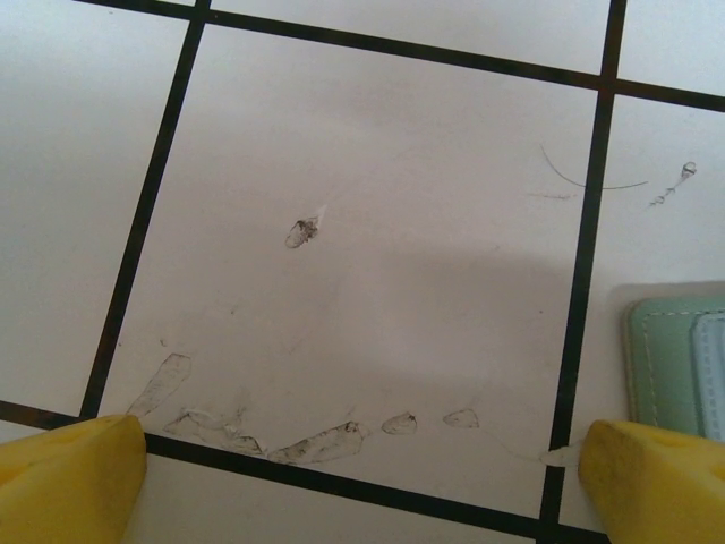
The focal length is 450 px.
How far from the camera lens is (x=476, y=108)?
104 millimetres

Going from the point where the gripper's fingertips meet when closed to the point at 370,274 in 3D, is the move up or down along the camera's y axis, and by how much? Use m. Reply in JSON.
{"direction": "up", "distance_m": 0.034}

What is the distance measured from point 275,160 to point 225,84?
23mm

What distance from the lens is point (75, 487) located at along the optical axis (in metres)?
0.072

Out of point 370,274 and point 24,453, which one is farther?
point 370,274

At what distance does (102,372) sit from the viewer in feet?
0.320

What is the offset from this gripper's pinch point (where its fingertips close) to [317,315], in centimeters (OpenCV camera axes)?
(-1.1, -2.5, 0.4)

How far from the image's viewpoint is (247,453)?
9.4cm

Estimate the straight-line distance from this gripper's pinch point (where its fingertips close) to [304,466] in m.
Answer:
0.015

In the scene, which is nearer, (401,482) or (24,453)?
(24,453)

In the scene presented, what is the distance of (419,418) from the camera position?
0.095m

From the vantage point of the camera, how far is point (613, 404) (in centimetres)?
9.4

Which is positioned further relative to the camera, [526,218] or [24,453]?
[526,218]

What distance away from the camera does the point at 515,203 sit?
0.330 feet

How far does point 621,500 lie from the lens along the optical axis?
8.4 cm

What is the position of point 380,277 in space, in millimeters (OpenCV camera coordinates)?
(4, 1, 99)

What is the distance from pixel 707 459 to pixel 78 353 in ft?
0.400

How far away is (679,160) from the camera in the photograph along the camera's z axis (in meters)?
0.101

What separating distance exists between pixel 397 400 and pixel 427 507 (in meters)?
0.022

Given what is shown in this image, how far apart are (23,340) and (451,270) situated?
97 mm

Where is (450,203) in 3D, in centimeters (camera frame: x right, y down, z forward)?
(2.0, -1.6, 10.1)

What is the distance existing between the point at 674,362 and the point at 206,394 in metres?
0.100

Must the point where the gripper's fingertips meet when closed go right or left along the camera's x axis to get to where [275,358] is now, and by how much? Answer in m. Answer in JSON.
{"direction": "left", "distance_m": 0.020}

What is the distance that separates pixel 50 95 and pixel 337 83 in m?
0.070

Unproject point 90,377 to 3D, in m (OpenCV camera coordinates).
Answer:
(-0.059, 0.023, 0.097)
